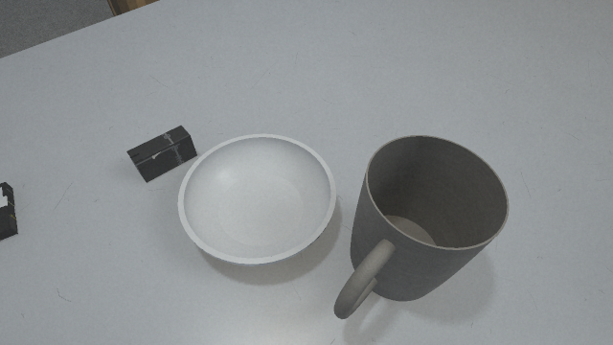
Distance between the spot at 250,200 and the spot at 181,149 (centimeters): 8.5 cm
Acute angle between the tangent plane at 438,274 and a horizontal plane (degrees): 89°
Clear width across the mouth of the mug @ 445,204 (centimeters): 8.0 cm
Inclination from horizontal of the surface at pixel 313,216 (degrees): 40°
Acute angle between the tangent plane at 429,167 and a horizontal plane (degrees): 89°
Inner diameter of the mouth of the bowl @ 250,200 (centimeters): 11.7 cm
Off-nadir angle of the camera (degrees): 38°
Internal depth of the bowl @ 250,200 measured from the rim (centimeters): 2.7 cm
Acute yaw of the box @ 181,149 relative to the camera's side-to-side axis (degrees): 41°
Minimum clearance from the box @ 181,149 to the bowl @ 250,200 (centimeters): 3.1 cm
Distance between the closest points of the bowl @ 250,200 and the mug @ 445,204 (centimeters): 1.7 cm
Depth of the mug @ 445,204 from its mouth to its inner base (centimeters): 9.5 cm
